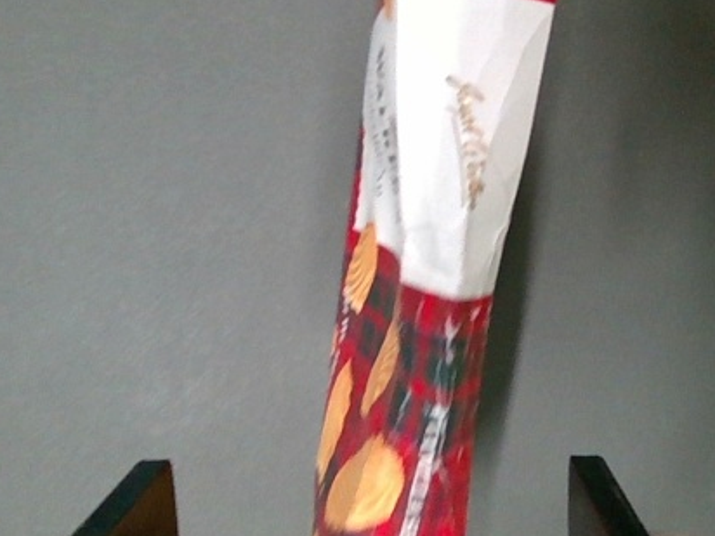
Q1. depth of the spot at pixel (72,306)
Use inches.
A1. Roughly 10.9 inches from the viewpoint.

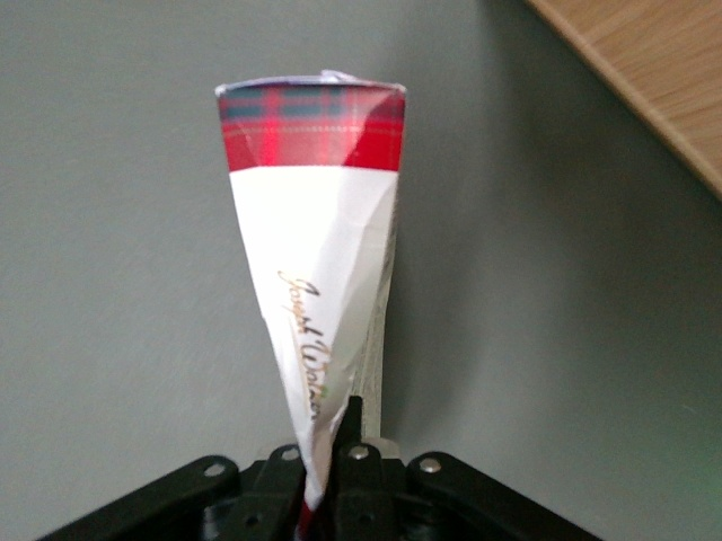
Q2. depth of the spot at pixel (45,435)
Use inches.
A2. Roughly 10.4 inches from the viewpoint.

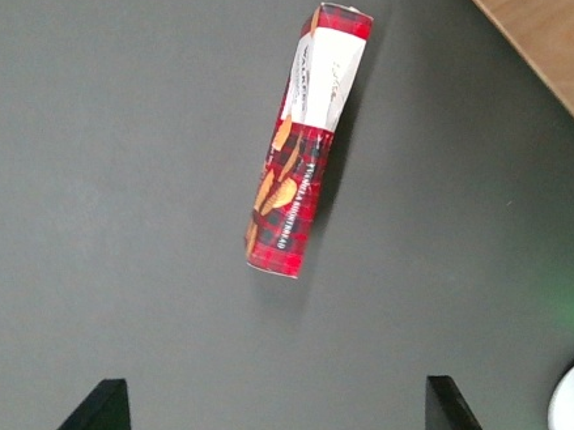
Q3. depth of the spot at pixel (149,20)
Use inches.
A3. Roughly 18.1 inches from the viewpoint.

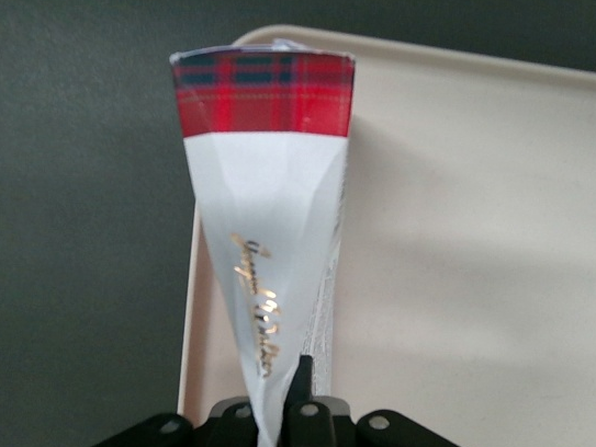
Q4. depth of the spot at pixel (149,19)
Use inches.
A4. Roughly 7.8 inches from the viewpoint.

